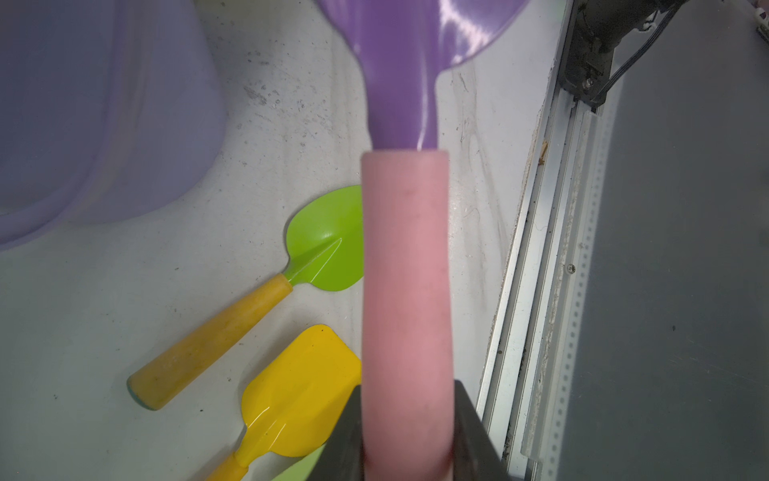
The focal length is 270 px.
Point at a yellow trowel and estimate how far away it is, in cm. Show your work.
Pixel: (294, 398)
Opposite edges: (249, 384), (313, 450)
Span in pixels = √((313 − 249)² + (450 − 384)²) = 92 px
Physical span ≈ 7.0 cm
Depth = focal length × physical span / span in pixels = 270 × 7.0 / 92 = 20.5 cm
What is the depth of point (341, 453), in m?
0.063
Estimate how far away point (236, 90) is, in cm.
22.0
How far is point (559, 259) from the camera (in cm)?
30.8
